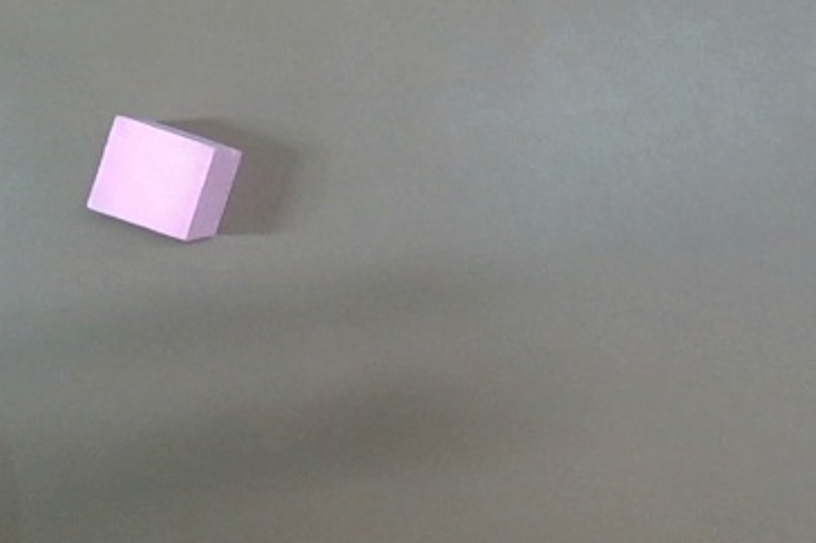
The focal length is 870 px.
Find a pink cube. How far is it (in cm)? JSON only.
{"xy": [164, 177], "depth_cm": 51.4}
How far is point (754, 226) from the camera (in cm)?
57.7
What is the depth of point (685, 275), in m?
0.580
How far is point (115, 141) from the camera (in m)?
0.512
